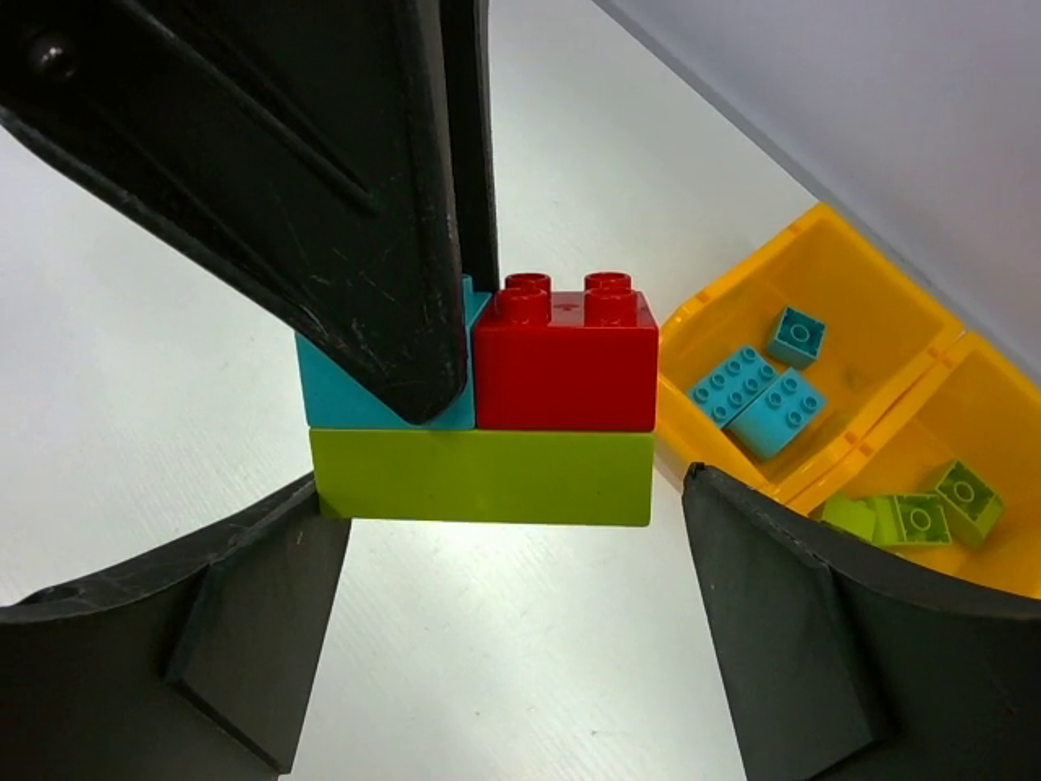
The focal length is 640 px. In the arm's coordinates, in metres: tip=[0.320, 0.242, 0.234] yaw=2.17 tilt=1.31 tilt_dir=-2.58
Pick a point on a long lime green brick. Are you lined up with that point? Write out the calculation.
Long lime green brick: at (396, 472)
Going straight down, the gripper lands at: (515, 477)
Gap right in the picture: about -0.025 m
Gap up in the picture: about -0.008 m
Picture right, in the arm's axes = (cos(yaw), sin(yaw)) = (cos(2.17), sin(2.17)) = (-0.564, 0.826)
Picture up, in the arm's axes = (-sin(yaw), cos(yaw)) = (-0.826, -0.564)
Move = gap right * picture right + gap up * picture up = -0.025 * (-0.564, 0.826) + (-0.008) * (-0.826, -0.564) = (0.021, -0.016) m
Target = tip + move = (0.320, 0.242) + (0.021, -0.016) = (0.341, 0.226) m
Distance to move = sqrt(0.021^2 + (-0.016)^2) = 0.026 m
Lined up (within 0.02 m)? 0.026 >= 0.02, so no
